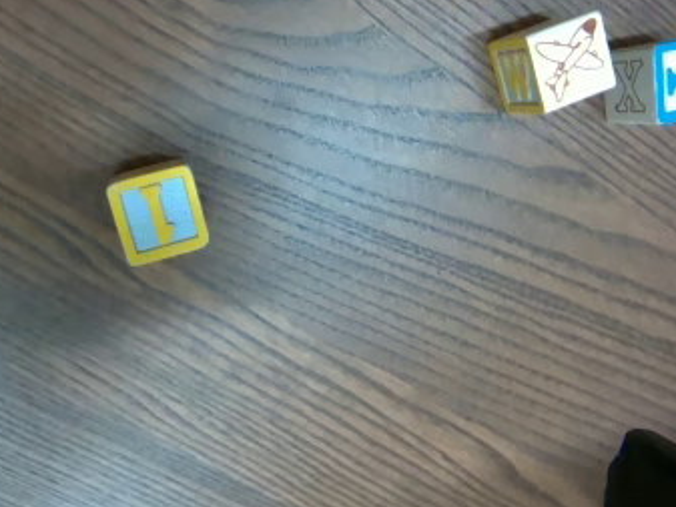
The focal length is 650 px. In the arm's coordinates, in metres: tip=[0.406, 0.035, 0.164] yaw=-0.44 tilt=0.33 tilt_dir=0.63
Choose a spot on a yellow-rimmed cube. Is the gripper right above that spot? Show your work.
Yellow-rimmed cube: pixel (153, 197)
Spot straight below the gripper: (189, 251)
Gap right in the image ≈ -0.014 m
Gap up in the image ≈ 0.024 m
Image right, in the arm's axes = (cos(yaw), sin(yaw)) = (cos(-0.44), sin(-0.44)) = (0.905, -0.426)
Image up, in the arm's axes = (-sin(yaw), cos(yaw)) = (0.426, 0.905)
Move = gap right * image right + gap up * image up = -0.014 * (0.905, -0.426) + 0.024 * (0.426, 0.905) = (-0.002, 0.028) m
Goal = tip + move = (0.406, 0.035) + (-0.002, 0.028) = (0.404, 0.063) m
Length of the move = sqrt((-0.002)^2 + 0.028^2) = 0.028 m
Lined up (within 0.02 m)? 0.028 >= 0.02, so no
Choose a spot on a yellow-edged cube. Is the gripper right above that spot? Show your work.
Yellow-edged cube: pixel (550, 61)
Spot straight below the gripper: (189, 251)
Gap right in the image ≈ 0.130 m
Gap up in the image ≈ 0.074 m
Image right, in the arm's axes = (cos(yaw), sin(yaw)) = (cos(-0.44), sin(-0.44)) = (0.905, -0.426)
Image up, in the arm's axes = (-sin(yaw), cos(yaw)) = (0.426, 0.905)
Move = gap right * image right + gap up * image up = 0.130 * (0.905, -0.426) + 0.074 * (0.426, 0.905) = (0.149, 0.012) m
Goal = tip + move = (0.406, 0.035) + (0.149, 0.012) = (0.555, 0.047) m
Length of the move = sqrt(0.149^2 + 0.012^2) = 0.149 m
Lined up (within 0.02 m)? 0.149 >= 0.02, so no
